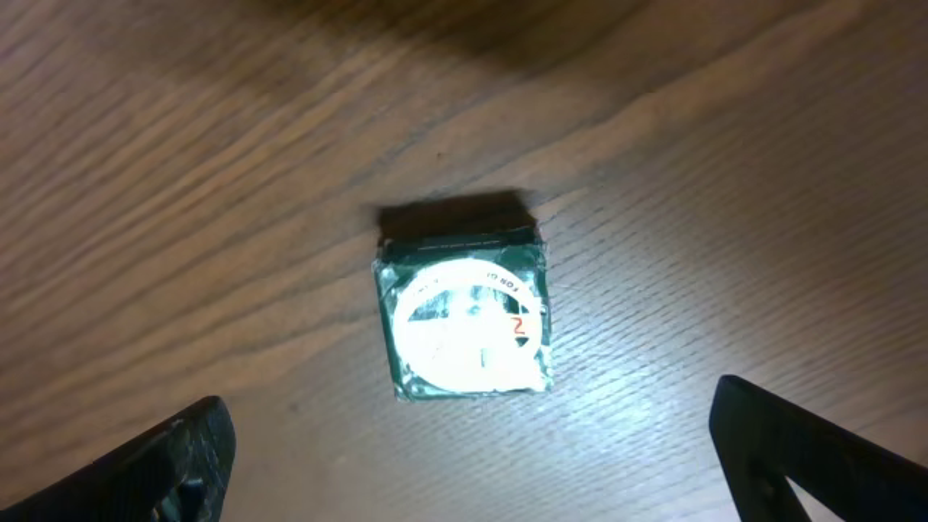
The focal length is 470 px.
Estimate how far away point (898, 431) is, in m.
0.215
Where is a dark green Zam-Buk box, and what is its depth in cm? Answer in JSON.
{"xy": [461, 290], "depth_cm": 17.0}
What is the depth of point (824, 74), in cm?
17.1
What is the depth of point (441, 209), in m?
0.189
